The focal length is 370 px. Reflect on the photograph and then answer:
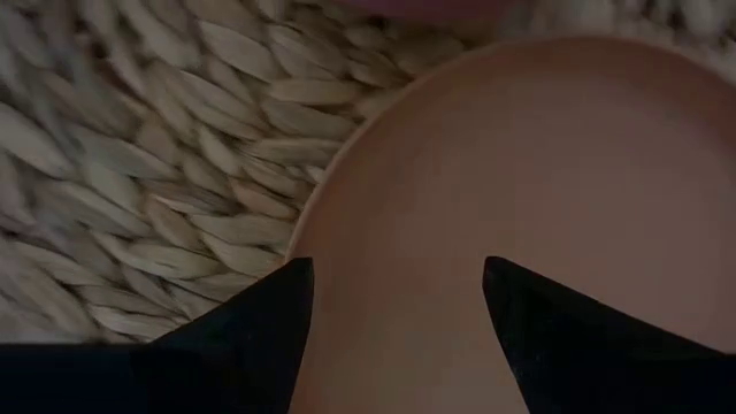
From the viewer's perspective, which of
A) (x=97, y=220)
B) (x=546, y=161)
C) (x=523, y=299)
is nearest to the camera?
(x=523, y=299)

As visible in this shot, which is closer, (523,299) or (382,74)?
(523,299)

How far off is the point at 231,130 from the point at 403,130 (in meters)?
0.061

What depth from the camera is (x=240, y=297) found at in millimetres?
77

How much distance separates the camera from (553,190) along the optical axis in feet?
0.477

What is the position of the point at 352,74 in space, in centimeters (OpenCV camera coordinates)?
(-0.6, -4.9, 13.4)

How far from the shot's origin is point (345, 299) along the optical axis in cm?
14.0

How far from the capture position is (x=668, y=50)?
0.135 meters

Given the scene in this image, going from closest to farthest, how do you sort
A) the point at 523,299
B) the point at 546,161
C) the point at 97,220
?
the point at 523,299, the point at 97,220, the point at 546,161

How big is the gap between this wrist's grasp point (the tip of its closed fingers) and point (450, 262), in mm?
40

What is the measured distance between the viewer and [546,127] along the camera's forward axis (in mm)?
143

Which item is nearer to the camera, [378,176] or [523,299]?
[523,299]

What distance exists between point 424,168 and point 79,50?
12.5cm

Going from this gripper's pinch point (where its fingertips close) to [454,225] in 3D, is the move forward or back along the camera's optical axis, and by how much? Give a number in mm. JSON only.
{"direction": "forward", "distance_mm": 33}

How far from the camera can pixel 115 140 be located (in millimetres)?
125

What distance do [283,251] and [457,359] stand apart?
0.263ft

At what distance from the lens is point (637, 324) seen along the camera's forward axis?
6.6 centimetres

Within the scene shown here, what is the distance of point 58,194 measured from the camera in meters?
0.121

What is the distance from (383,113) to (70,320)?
0.127 m

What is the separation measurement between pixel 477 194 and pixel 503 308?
0.191 feet

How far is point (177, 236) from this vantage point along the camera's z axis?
4.96 inches

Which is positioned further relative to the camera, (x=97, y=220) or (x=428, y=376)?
(x=428, y=376)

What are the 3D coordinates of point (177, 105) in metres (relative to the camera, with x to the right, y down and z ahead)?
(-0.067, -0.036, 0.128)

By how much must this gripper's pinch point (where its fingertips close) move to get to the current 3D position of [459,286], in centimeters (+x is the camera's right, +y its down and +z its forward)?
(2.5, 1.1, 3.6)

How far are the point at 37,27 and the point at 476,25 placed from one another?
151mm

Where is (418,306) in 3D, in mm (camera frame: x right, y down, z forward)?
(18, 37, 144)

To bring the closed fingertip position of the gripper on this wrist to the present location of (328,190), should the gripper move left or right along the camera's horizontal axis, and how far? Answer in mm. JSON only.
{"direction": "left", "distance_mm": 25}
